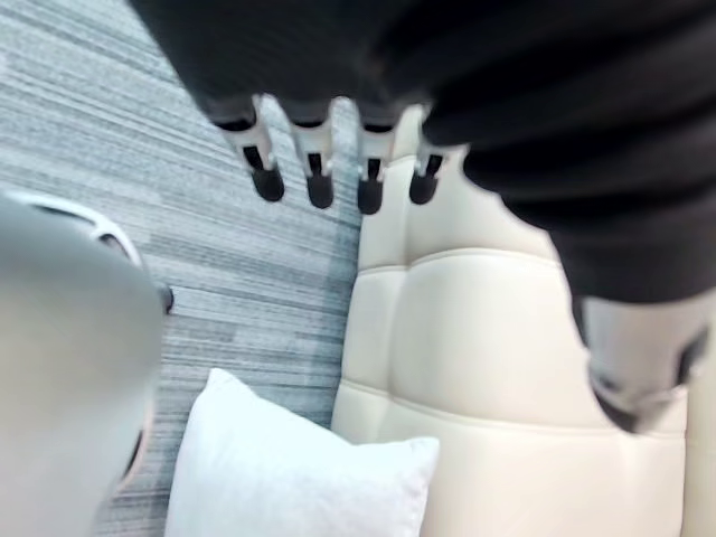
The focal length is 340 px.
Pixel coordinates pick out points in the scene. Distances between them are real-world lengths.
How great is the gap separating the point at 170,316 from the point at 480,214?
471 mm

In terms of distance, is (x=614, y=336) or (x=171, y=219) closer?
(x=614, y=336)

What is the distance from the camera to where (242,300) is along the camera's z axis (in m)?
0.574

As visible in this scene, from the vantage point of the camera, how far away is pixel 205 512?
385mm

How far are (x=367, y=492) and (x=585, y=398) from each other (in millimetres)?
278

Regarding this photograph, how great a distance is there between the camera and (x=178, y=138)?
0.542 metres

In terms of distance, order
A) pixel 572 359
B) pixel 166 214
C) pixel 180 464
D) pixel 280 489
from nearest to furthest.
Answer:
pixel 280 489, pixel 572 359, pixel 180 464, pixel 166 214

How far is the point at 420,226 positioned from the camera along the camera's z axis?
47.2cm

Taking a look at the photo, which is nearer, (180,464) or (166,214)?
(180,464)

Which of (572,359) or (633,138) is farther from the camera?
(572,359)

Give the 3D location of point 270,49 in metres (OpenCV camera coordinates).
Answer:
(-0.018, -0.043, 0.063)

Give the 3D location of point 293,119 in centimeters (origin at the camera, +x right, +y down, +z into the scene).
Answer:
(-2.1, -4.6, 9.7)

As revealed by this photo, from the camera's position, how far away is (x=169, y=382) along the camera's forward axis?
514mm

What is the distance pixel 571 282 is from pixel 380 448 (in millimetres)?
293

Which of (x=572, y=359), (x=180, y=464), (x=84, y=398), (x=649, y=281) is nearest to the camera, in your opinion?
(x=649, y=281)

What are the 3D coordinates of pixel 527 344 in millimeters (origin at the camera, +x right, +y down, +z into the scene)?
(173, 70, 364)

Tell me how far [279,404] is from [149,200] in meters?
0.393

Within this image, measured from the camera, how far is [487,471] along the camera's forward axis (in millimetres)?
337

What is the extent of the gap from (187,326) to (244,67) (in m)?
0.540

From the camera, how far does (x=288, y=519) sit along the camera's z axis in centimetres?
31.4

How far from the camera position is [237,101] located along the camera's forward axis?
81 millimetres

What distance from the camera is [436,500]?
0.343m

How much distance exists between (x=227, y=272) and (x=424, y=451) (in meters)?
0.414
